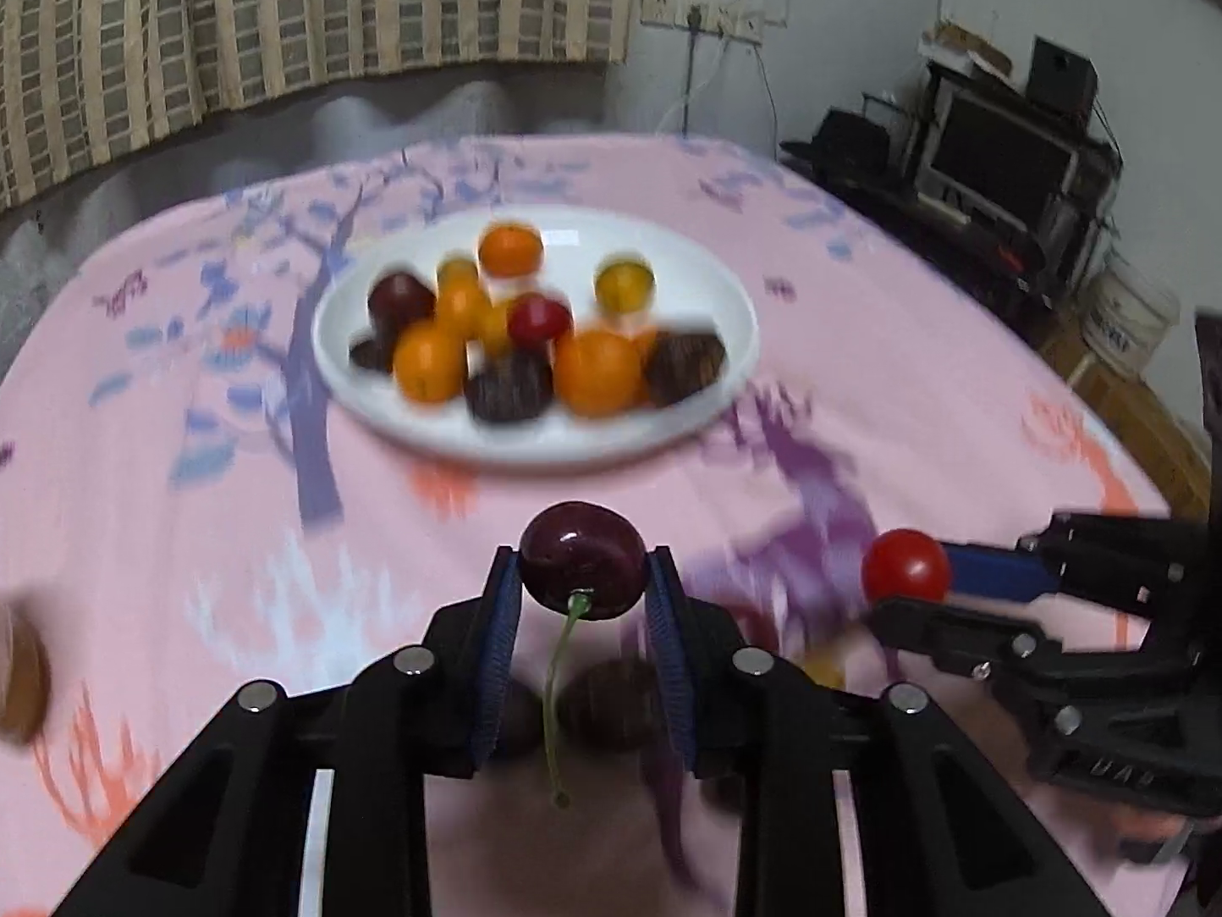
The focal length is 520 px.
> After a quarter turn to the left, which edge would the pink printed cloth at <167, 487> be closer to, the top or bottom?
Bottom.
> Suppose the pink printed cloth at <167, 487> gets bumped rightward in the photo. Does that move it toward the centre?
Yes.
